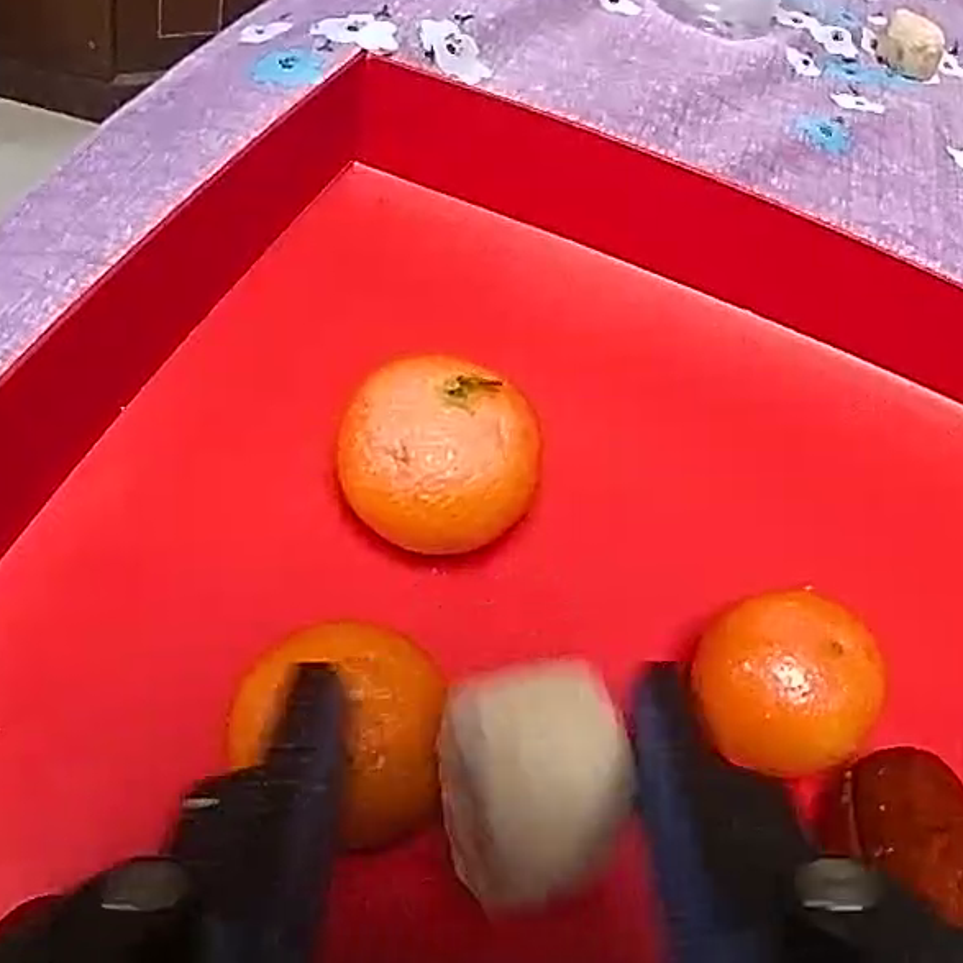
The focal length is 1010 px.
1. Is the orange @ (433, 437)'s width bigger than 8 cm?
No
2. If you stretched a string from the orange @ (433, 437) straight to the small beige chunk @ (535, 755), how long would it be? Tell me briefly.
approx 6.9 cm
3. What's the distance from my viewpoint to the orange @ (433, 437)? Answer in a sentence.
It's 16.7 cm away.
